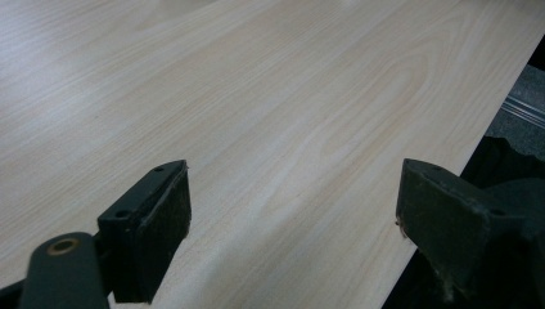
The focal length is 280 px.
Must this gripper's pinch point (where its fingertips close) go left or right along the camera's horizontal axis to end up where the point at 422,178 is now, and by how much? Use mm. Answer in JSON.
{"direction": "right", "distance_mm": 35}

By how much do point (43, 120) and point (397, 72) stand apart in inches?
9.49

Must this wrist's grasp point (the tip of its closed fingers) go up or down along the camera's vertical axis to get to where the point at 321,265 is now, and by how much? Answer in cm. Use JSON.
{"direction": "down", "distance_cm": 4.5}

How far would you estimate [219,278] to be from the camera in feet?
0.41

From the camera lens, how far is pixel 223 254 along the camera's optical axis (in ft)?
0.43

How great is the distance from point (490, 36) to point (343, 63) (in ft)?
0.48

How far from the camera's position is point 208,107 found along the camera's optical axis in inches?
7.08

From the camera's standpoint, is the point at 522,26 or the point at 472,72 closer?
the point at 472,72

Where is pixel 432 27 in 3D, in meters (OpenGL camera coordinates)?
(0.145, 0.113, -0.248)

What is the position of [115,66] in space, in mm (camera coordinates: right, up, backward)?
(-111, 62, -197)

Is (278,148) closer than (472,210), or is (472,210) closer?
(472,210)

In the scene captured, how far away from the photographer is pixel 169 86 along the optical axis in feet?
0.62

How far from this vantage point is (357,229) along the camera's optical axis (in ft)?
0.46

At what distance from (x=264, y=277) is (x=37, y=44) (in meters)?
0.23

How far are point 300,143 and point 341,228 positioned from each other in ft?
0.18

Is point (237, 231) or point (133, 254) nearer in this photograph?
point (133, 254)

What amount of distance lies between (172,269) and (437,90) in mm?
207

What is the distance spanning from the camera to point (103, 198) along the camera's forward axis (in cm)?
14.1

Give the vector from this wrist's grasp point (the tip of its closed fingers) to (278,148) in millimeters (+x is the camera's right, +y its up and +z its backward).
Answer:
(-6, 10, -52)

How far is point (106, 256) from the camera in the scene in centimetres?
6.2

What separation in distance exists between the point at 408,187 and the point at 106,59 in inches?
8.37

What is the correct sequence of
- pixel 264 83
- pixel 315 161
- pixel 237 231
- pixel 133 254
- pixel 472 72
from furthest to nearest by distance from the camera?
pixel 472 72 > pixel 264 83 > pixel 315 161 > pixel 237 231 > pixel 133 254

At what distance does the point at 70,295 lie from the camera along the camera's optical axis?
1.92 inches

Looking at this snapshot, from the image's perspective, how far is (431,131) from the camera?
0.18m

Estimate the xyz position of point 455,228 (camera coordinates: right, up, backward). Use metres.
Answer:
(0.047, -0.019, -0.070)

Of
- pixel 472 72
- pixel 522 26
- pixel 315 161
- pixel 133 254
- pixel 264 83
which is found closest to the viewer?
pixel 133 254

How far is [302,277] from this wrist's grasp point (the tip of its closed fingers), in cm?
5.1
